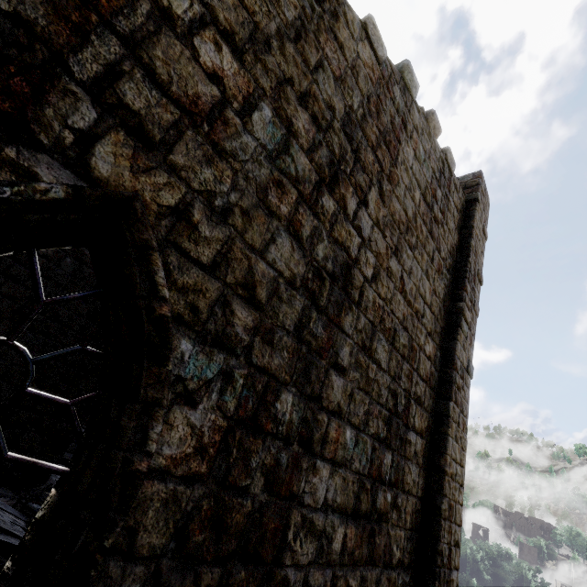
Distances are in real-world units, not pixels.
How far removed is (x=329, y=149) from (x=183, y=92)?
1.98 metres

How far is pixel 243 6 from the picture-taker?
2.78m

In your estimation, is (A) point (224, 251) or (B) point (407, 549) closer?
(A) point (224, 251)

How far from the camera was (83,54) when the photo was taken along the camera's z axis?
5.96 ft

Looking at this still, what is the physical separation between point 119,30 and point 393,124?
4556mm

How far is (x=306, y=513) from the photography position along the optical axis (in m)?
3.03

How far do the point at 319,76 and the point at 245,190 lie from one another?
2106 millimetres

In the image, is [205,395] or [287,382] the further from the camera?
[287,382]

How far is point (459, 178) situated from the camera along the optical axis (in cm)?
915

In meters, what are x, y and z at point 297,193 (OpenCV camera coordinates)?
(0.05, -1.10, 3.26)

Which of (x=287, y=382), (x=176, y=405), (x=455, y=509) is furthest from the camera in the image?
(x=455, y=509)

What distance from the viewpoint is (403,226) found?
5.30m

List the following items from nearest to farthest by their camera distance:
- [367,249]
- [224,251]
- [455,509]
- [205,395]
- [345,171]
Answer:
[205,395] < [224,251] < [345,171] < [367,249] < [455,509]

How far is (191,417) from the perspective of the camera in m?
2.23

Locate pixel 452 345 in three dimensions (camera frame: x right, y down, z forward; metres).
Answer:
(3.48, 1.13, 6.41)

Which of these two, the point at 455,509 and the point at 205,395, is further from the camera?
the point at 455,509

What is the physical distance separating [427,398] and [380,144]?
4.70 metres

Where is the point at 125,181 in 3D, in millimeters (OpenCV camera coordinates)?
(-1129, -754, 1969)

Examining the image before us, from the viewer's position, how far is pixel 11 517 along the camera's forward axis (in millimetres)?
5391

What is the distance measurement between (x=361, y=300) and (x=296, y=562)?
2981 millimetres

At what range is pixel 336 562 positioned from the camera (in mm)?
3312

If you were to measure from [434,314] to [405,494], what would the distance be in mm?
3393

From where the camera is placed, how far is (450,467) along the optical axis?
546 centimetres
